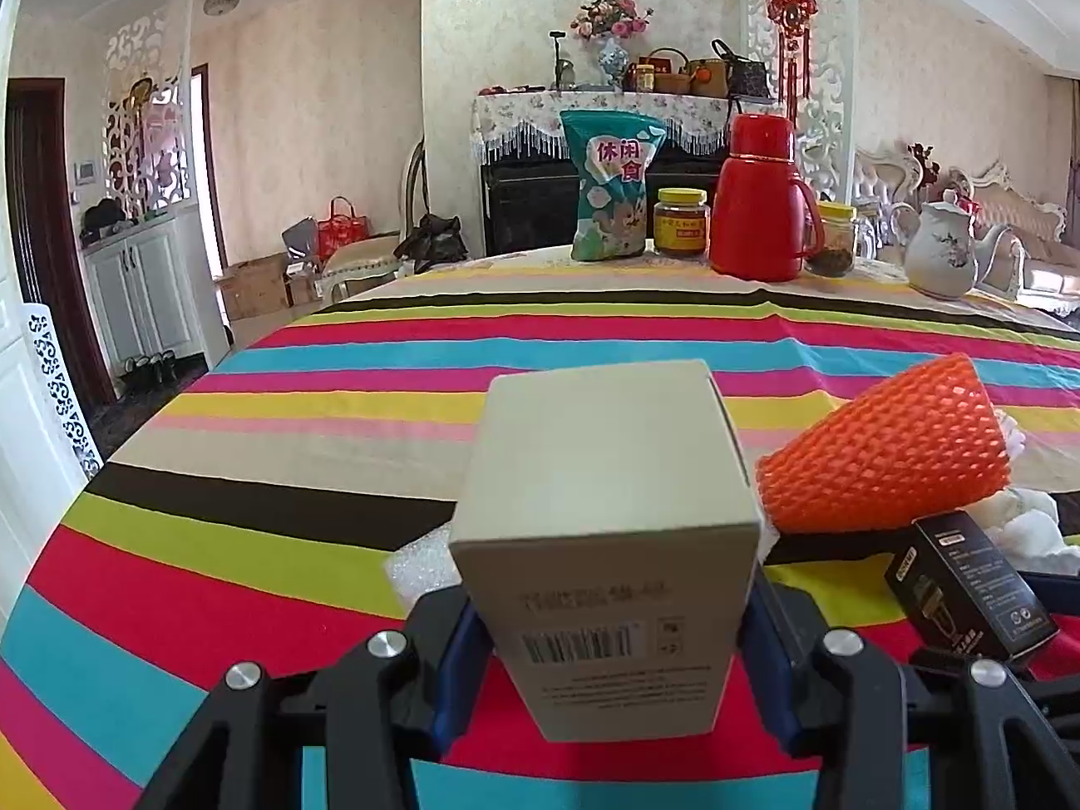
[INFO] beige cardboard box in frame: true
